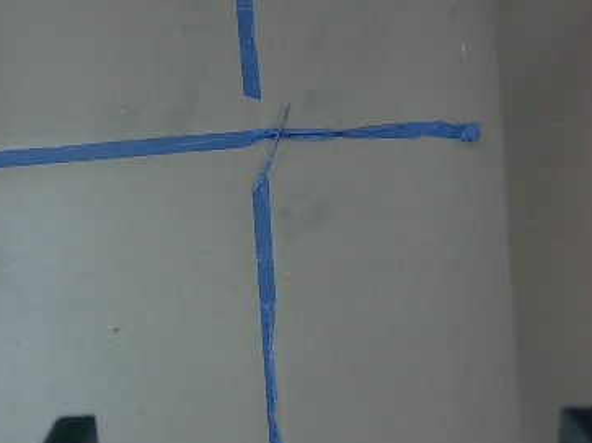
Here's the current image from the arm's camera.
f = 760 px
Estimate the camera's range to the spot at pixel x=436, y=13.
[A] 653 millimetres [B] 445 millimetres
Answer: [B]
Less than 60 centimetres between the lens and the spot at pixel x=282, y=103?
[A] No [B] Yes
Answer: [B]
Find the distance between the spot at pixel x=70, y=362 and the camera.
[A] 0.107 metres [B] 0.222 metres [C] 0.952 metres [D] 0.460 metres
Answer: [D]
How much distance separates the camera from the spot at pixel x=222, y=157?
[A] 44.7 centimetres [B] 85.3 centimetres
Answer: [A]
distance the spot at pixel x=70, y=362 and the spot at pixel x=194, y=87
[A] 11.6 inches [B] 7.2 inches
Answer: [B]
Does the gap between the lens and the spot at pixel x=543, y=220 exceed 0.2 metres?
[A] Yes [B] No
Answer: [A]
